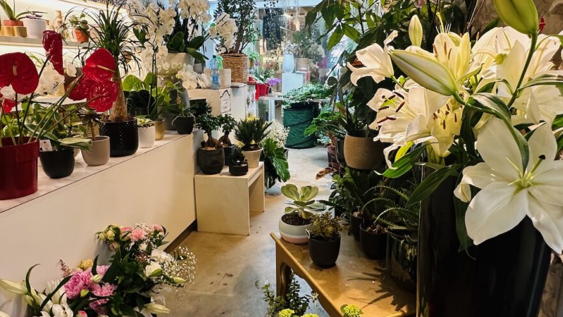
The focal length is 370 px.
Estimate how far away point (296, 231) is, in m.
1.613
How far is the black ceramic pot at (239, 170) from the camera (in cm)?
285.5
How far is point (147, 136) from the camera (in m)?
2.254
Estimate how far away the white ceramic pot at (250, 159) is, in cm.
311.7
